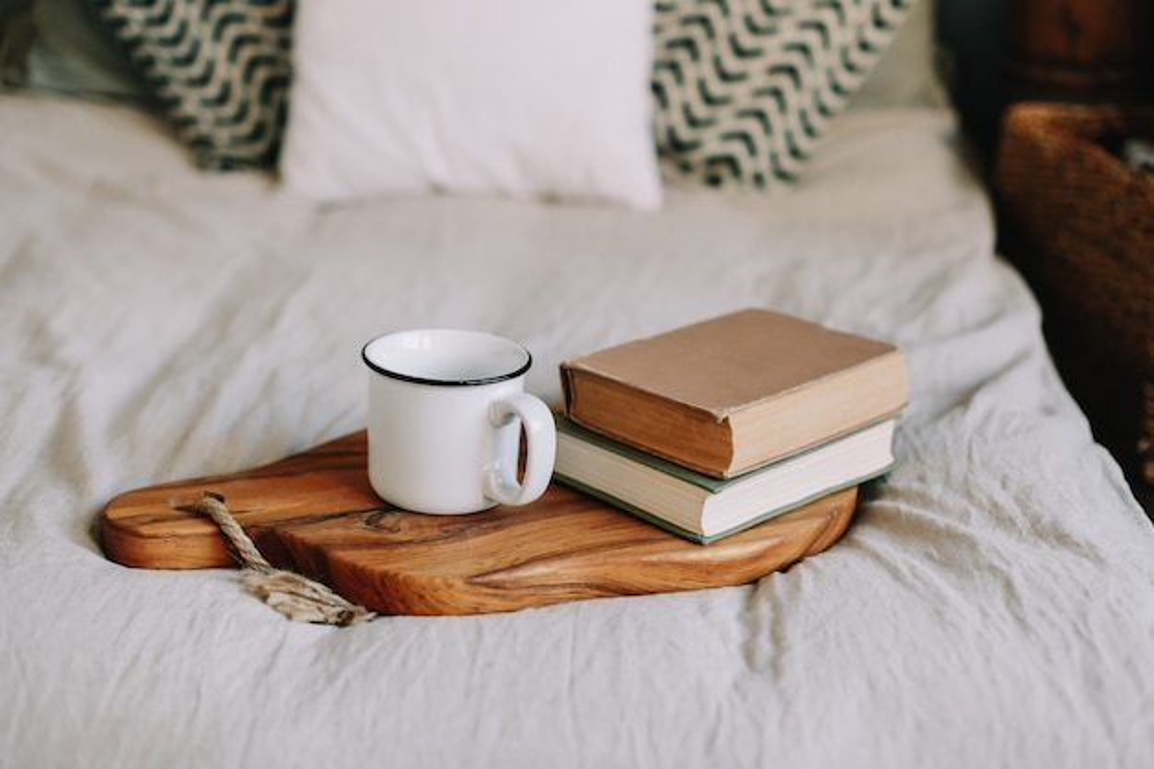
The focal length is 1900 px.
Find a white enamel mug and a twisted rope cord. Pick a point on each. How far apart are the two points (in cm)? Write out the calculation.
White enamel mug: pixel (454, 421), depth ~ 93.9 cm
Twisted rope cord: pixel (277, 579), depth ~ 93.4 cm
Difference in the image plane ~ 11.7 cm
Depth difference = 93.9 - 93.4 = 0.5 cm
Distance = sqrt(difference in the image plane**2 + depth difference**2) = sqrt(11.7**2 + 0.5**2) = 11.7 cm
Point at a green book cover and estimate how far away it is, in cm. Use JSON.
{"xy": [703, 493], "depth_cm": 93.4}
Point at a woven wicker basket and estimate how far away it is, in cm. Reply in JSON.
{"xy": [1086, 244], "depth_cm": 137.1}
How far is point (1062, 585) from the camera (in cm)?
92.2
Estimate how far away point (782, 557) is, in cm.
96.6
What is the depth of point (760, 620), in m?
0.915
